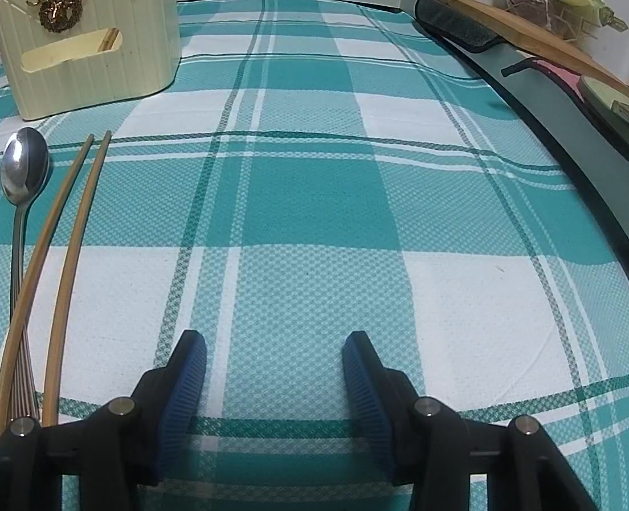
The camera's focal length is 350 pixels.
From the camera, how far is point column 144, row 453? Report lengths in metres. 0.061 metres.
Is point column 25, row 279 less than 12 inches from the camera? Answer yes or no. Yes.
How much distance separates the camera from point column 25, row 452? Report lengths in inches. 1.8 inches.
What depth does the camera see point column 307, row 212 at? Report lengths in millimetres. 172 millimetres.
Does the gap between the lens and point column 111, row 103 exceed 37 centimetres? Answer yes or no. No.
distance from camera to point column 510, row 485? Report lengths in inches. 2.1 inches.
